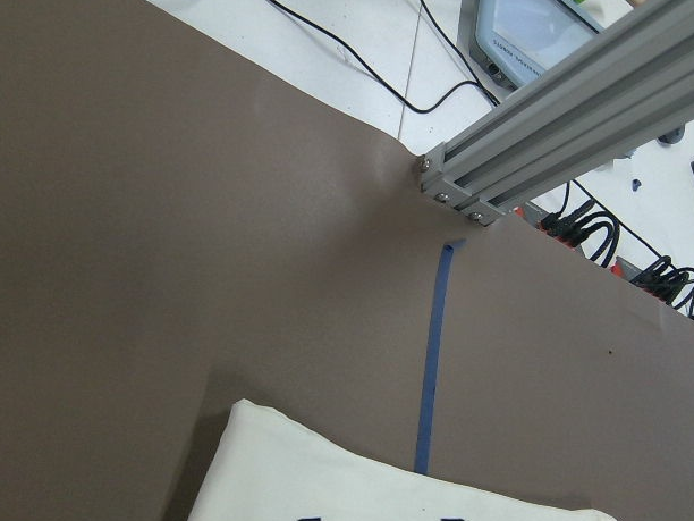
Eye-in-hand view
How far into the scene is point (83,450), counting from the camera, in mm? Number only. 223
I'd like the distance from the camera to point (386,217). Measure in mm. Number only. 352
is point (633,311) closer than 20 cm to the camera No
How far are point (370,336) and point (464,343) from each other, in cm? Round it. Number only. 8
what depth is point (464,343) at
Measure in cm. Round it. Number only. 36
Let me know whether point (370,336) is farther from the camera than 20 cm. Yes
